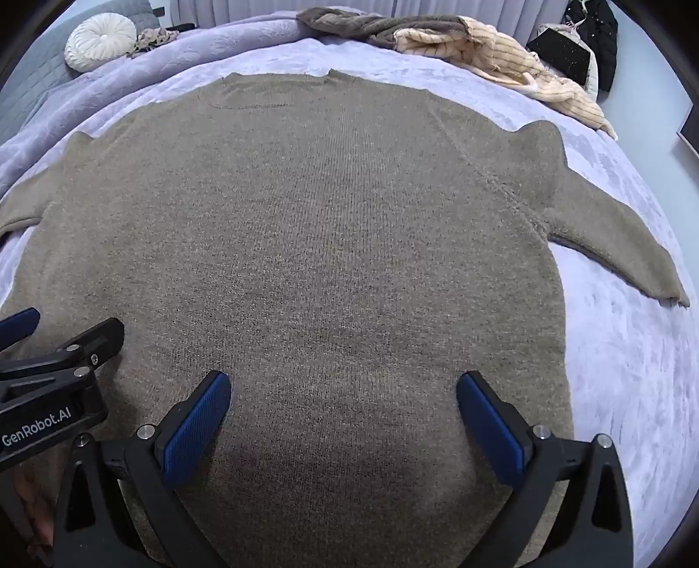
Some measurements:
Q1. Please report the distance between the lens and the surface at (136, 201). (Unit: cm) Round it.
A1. From the viewpoint of this photo, the surface at (136, 201) is 13 cm away.

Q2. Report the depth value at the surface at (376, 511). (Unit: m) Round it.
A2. The range from the camera to the surface at (376, 511) is 0.07 m.

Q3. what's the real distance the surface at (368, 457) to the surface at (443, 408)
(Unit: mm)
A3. The segment joining the surface at (368, 457) and the surface at (443, 408) has a length of 33 mm.

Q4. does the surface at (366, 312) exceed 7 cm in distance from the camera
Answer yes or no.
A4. Yes

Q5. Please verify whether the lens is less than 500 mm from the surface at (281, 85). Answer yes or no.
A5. Yes

